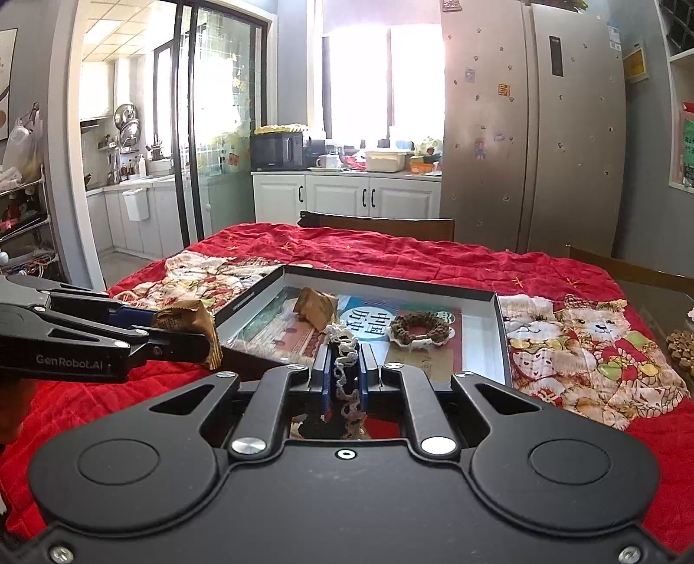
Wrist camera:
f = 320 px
depth of the spot at [517, 172]
Answer in m. Format: JSON
=> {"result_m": 1.26}
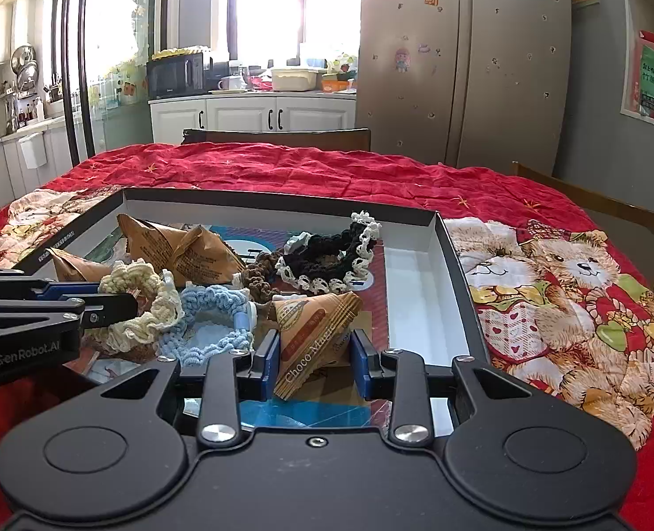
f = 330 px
depth of the spot at [448, 186]
Answer in m. Format: JSON
=> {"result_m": 0.44}
